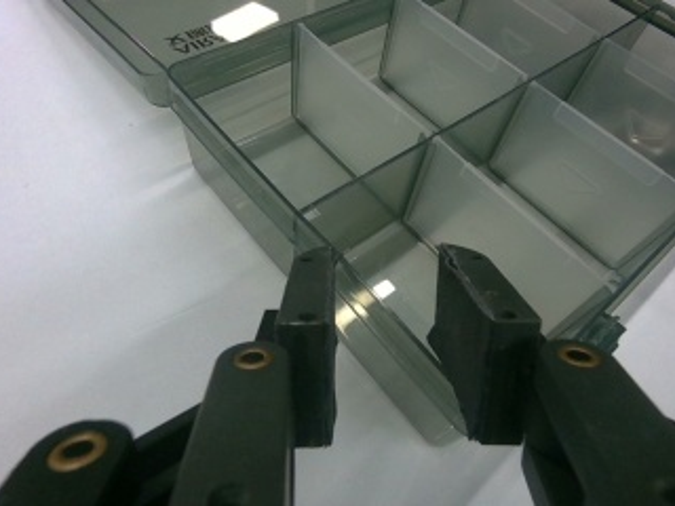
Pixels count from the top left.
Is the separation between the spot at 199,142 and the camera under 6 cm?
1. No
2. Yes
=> 1
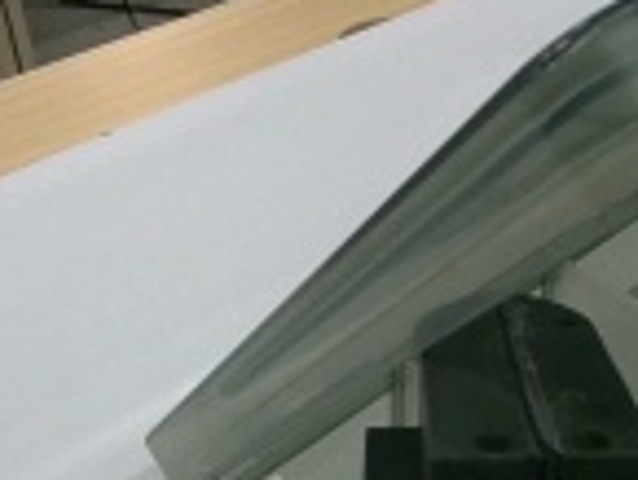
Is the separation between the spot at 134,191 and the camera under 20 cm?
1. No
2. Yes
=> 1
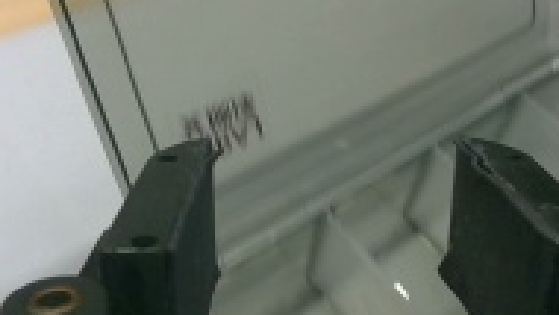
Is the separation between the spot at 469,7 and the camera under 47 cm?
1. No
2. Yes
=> 2
